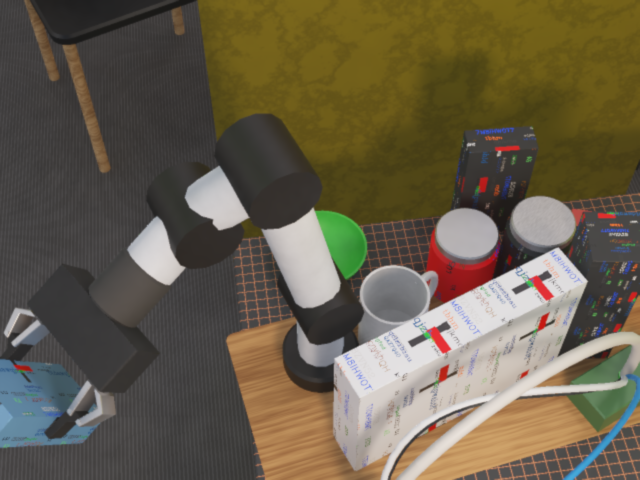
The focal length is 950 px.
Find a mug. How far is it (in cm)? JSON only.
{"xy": [393, 299], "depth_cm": 124.6}
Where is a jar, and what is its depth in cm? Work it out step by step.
Pixel: (462, 252)
Opposite edges: (429, 251), (495, 261)
Apparent size = √((495 - 429)² + (261 - 251)²) = 67 px
Actual size ≈ 8.4 cm
Depth = focal length × actual size / apparent size = 950 × 8.4 / 67 = 119.1 cm
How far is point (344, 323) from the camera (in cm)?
109.2
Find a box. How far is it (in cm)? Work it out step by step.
Pixel: (453, 355)
Opposite edges: (333, 421), (585, 285)
Apparent size = √((585 - 333)² + (421 - 285)²) = 286 px
Actual size ≈ 32.7 cm
Depth = focal length × actual size / apparent size = 950 × 32.7 / 286 = 108.6 cm
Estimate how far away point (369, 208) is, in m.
1.868
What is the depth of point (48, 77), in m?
2.642
